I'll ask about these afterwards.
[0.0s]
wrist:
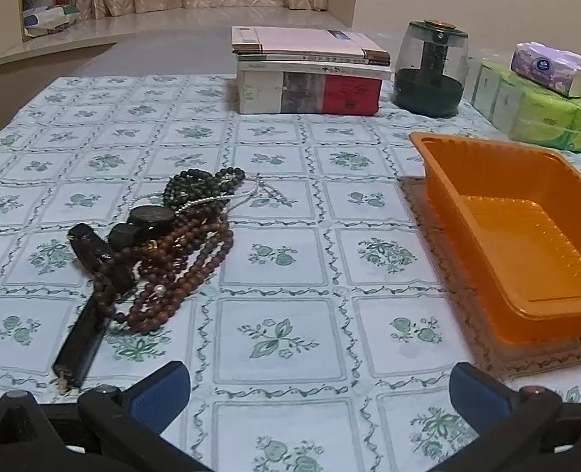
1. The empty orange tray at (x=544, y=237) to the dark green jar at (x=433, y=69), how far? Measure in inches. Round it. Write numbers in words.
fourteen inches
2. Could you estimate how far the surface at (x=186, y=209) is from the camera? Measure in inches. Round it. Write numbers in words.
fourteen inches
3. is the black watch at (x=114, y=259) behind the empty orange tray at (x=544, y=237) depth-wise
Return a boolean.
false
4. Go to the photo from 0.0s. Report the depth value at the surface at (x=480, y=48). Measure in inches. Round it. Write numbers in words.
fifty-two inches
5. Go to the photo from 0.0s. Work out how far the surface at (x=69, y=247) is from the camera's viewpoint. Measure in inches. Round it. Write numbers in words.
thirteen inches
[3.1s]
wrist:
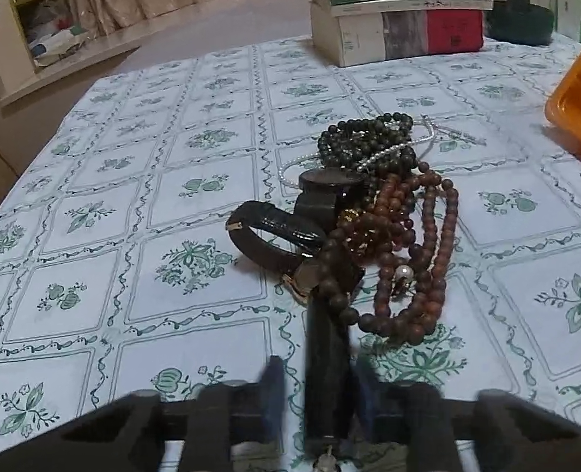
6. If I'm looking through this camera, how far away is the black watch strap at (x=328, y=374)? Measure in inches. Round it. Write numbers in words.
six inches
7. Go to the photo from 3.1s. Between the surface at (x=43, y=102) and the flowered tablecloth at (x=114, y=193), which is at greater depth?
the surface at (x=43, y=102)
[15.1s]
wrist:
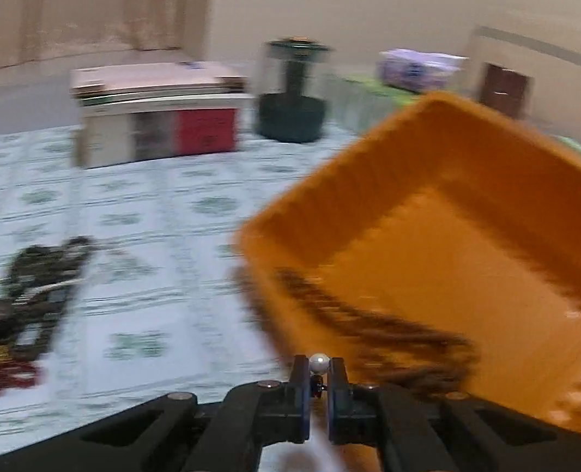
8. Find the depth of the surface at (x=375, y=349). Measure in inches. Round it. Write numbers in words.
ten inches
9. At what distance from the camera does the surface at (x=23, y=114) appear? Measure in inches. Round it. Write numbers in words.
twenty-six inches
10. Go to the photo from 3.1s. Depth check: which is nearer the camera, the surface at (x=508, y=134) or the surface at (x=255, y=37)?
the surface at (x=508, y=134)
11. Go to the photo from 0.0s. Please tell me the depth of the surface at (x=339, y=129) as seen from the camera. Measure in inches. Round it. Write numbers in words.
twenty-one inches
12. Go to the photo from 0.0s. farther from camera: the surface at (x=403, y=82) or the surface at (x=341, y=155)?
the surface at (x=403, y=82)
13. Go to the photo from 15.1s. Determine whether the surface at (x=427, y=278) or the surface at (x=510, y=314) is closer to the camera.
the surface at (x=510, y=314)
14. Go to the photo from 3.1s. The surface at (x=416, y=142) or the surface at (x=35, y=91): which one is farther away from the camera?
the surface at (x=35, y=91)
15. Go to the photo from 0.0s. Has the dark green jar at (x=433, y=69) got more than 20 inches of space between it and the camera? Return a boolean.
true
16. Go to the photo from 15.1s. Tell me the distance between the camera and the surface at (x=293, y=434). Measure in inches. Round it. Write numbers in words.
four inches
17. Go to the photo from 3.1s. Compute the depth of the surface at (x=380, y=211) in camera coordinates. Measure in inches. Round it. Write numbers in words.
nine inches
